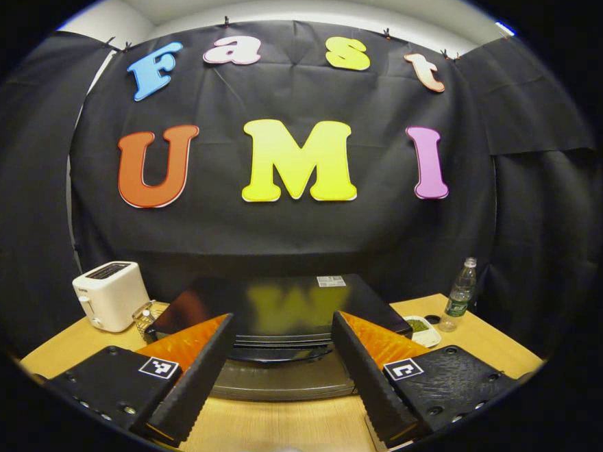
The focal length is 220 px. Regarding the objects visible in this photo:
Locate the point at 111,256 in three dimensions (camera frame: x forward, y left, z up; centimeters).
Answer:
(56.1, 68.4, -12.8)

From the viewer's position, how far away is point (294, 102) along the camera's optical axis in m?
0.628

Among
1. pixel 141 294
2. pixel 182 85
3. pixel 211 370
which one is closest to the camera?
pixel 211 370

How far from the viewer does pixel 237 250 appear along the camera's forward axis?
2.015 feet

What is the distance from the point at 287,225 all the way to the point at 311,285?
29.7 cm

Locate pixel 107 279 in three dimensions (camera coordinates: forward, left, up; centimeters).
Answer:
(34.5, 45.1, -14.6)

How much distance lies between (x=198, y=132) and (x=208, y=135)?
39mm

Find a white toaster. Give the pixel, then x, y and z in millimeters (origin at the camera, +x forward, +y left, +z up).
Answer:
(109, 294), at (335, 439, -182)

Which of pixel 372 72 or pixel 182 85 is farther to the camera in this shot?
pixel 372 72

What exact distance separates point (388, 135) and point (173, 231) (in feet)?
2.611

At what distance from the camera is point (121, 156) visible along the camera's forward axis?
1.768 feet

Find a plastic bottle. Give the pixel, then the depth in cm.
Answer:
(459, 296), 38.5 cm

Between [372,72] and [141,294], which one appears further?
[372,72]

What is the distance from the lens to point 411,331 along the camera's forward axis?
0.701 feet

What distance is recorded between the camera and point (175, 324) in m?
0.212

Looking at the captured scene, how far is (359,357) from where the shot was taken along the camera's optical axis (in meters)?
0.085

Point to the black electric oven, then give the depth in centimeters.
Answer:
(277, 304), 29.8 centimeters

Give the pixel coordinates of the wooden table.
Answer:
(291, 427)

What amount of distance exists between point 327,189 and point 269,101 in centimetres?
39.4

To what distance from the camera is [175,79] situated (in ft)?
1.765

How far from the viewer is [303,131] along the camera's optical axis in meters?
0.645
